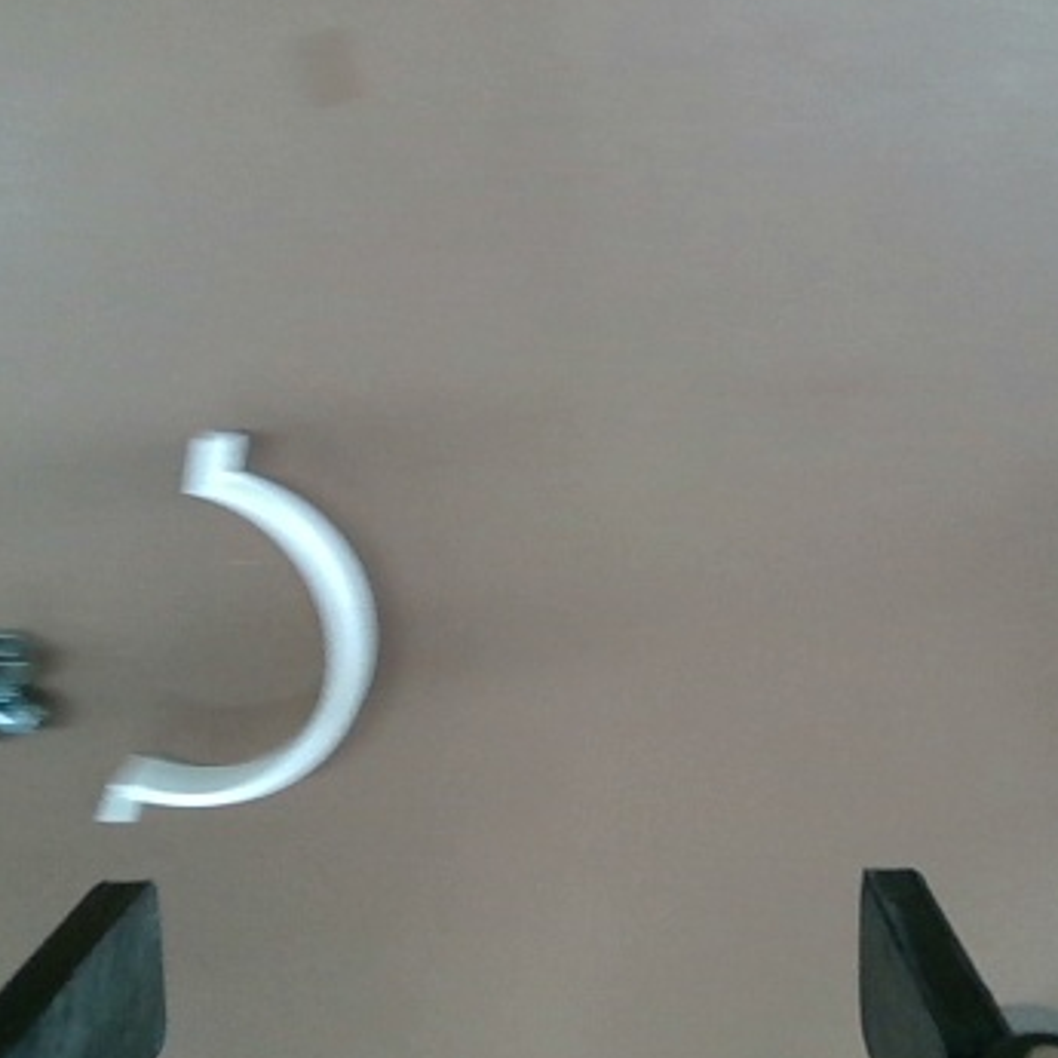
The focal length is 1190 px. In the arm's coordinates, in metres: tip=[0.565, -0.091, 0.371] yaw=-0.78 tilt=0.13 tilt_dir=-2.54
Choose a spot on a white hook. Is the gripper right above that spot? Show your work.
White hook: at (354, 636)
Going straight down, the gripper lands at: (590, 410)
Error right in the image ≈ -0.110 m
Error up in the image ≈ -0.101 m
Image right, in the arm's axes = (cos(yaw), sin(yaw)) = (cos(-0.78), sin(-0.78)) = (0.711, -0.703)
Image up, in the arm's axes = (-sin(yaw), cos(yaw)) = (0.703, 0.711)
Move = error right · image right + error up · image up = -0.110 · (0.711, -0.703) + (-0.101) · (0.703, 0.711) = (-0.149, 0.006) m
New position = tip + move = (0.565, -0.091) + (-0.149, 0.006) = (0.416, -0.085) m
Length of the move = √((-0.149)² + 0.006²) = 0.149 m
Lined up (within 0.02 m)? 0.149 ≥ 0.02, so no
